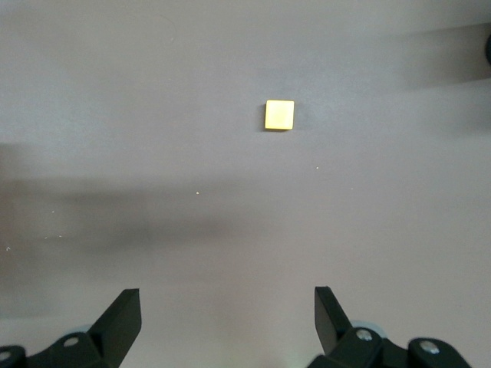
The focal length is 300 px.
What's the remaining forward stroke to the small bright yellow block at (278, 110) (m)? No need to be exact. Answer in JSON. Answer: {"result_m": 0.39}
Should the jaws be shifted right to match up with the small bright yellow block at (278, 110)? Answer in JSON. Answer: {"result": true}
